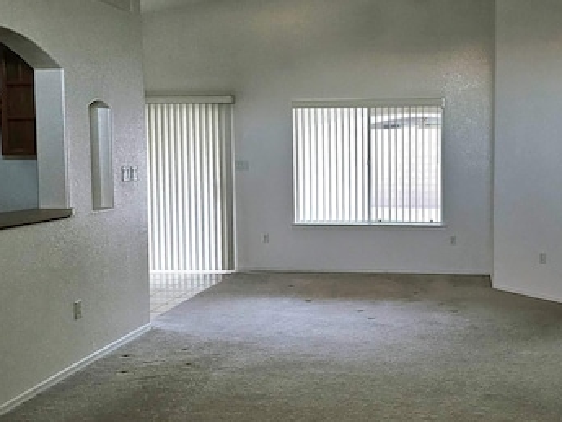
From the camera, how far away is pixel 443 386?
404 cm

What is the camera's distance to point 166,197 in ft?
27.7

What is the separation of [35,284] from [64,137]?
0.96 meters

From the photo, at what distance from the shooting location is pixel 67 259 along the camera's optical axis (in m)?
4.62

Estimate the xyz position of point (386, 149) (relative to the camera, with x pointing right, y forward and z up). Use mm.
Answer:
(1236, 7757, 720)

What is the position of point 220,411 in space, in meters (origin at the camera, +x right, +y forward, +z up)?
(-0.32, 3.85, -1.11)

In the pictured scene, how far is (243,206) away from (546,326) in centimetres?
410

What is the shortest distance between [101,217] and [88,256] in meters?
0.31

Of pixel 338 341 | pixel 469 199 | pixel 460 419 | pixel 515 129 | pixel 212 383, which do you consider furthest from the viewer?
pixel 469 199

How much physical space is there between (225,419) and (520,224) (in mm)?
3830

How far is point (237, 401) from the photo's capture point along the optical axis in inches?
157

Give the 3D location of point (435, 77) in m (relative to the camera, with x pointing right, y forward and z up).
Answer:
(1.77, 7.53, 1.53)

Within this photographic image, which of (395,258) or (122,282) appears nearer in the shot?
(122,282)

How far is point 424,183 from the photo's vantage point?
302 inches

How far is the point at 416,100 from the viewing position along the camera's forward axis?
759 cm

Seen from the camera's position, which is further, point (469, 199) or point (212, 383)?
point (469, 199)

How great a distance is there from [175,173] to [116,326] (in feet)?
11.4

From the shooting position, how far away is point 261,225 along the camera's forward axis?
8.25 metres

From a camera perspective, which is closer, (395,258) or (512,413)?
(512,413)

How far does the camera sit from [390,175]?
7.79m

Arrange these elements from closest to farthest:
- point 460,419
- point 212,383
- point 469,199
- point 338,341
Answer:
1. point 460,419
2. point 212,383
3. point 338,341
4. point 469,199

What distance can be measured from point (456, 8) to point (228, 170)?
3254 millimetres

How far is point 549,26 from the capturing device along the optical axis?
5.96 meters
